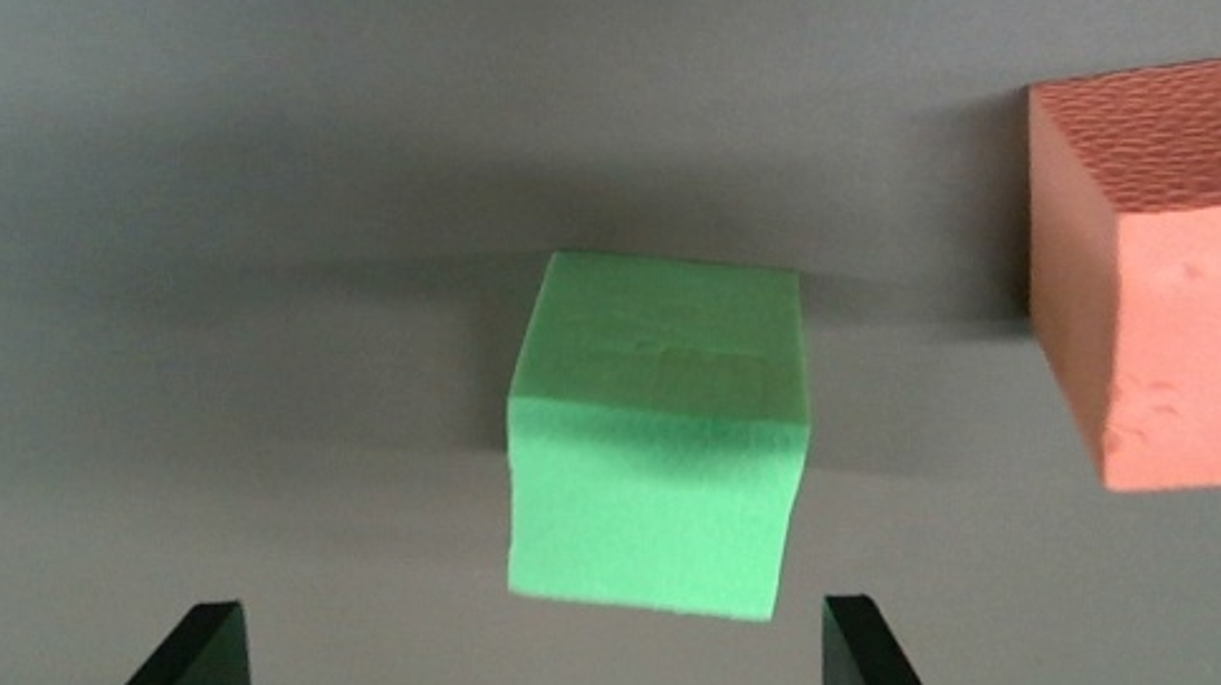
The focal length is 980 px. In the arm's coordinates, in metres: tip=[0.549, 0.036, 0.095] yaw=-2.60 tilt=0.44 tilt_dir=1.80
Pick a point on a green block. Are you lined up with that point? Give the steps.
Green block: pixel (661, 400)
Where the gripper would land: (575, 448)
Offset right in the image ≈ 0.017 m
Offset up in the image ≈ 0.011 m
Image right, in the arm's axes = (cos(yaw), sin(yaw)) = (cos(-2.60), sin(-2.60)) = (-0.857, -0.516)
Image up, in the arm's axes = (-sin(yaw), cos(yaw)) = (0.516, -0.857)
Move = offset right * image right + offset up * image up = 0.017 * (-0.857, -0.516) + 0.011 * (0.516, -0.857) = (-0.009, -0.018) m
Goal = tip + move = (0.549, 0.036) + (-0.009, -0.018) = (0.540, 0.018) m
Distance to move = sqrt((-0.009)^2 + (-0.018)^2) = 0.02012 m
Lined up (within 0.02 m)? 0.02012 >= 0.02, so no
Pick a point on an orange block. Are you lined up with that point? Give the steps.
Orange block: pixel (1217, 200)
Where the gripper would land: (575, 448)
Offset right in the image ≈ 0.108 m
Offset up in the image ≈ 0.061 m
Image right, in the arm's axes = (cos(yaw), sin(yaw)) = (cos(-2.60), sin(-2.60)) = (-0.857, -0.516)
Image up, in the arm's axes = (-sin(yaw), cos(yaw)) = (0.516, -0.857)
Move = offset right * image right + offset up * image up = 0.108 * (-0.857, -0.516) + 0.061 * (0.516, -0.857) = (-0.061, -0.108) m
Goal = tip + move = (0.549, 0.036) + (-0.061, -0.108) = (0.488, -0.072) m
Distance to move = sqrt((-0.061)^2 + (-0.108)^2) = 0.124 m
Lined up (within 0.02 m)? 0.124 >= 0.02, so no
